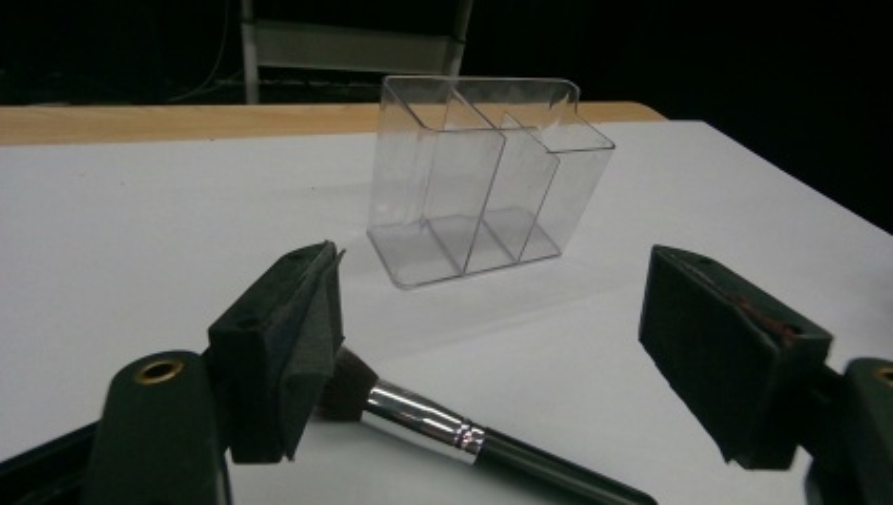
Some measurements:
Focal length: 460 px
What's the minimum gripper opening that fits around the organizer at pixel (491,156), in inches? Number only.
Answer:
5.2
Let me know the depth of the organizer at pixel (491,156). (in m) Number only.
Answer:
0.224
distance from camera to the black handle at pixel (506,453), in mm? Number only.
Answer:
188
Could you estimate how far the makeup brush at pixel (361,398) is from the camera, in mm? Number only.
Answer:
192
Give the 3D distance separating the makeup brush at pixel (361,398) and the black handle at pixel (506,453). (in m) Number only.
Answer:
0.065
